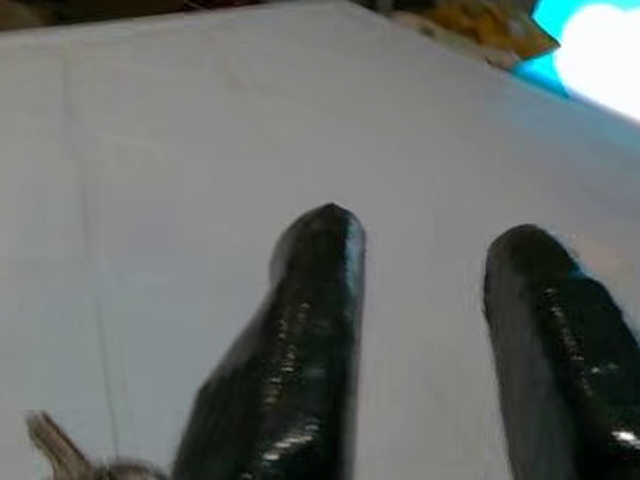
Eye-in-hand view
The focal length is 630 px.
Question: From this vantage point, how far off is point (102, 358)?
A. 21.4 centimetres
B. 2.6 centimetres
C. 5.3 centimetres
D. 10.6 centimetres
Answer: A. 21.4 centimetres

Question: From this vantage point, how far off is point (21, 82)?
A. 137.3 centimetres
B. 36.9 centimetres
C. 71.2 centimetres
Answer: B. 36.9 centimetres

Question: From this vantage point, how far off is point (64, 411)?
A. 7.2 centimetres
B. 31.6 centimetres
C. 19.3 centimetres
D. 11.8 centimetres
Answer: C. 19.3 centimetres

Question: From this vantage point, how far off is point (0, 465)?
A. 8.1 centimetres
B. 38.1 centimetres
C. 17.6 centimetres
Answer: C. 17.6 centimetres

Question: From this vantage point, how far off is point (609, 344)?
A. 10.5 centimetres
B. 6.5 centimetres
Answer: B. 6.5 centimetres

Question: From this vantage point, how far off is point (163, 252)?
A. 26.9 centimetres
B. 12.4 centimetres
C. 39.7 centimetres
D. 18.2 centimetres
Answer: A. 26.9 centimetres

